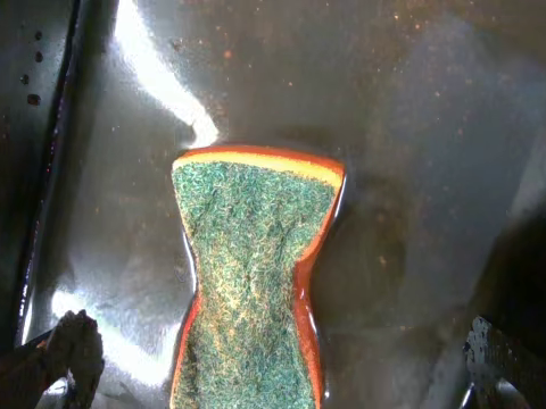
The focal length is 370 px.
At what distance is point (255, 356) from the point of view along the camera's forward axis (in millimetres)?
118

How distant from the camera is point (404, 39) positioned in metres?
0.128

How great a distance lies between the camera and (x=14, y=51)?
11.6cm

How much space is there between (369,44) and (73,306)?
0.152 meters

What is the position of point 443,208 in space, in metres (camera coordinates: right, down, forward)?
(0.063, 0.001, 0.135)

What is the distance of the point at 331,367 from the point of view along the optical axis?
148 millimetres

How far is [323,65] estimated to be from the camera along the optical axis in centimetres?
13.2

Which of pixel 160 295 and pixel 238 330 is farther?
pixel 160 295

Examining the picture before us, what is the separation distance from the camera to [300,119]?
135mm

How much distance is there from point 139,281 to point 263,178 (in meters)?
0.074

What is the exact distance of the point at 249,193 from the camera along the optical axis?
0.111m

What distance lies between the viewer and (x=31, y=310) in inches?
5.94

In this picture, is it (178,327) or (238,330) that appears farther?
(178,327)

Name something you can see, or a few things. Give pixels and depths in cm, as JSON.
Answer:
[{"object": "wet black rectangular tray", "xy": [465, 135], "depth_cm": 13.1}, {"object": "hourglass-shaped green-and-orange sponge", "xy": [249, 261], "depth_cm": 11.5}]

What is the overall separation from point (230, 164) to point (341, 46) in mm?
61

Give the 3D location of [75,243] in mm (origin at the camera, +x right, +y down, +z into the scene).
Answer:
(-78, 15, 147)
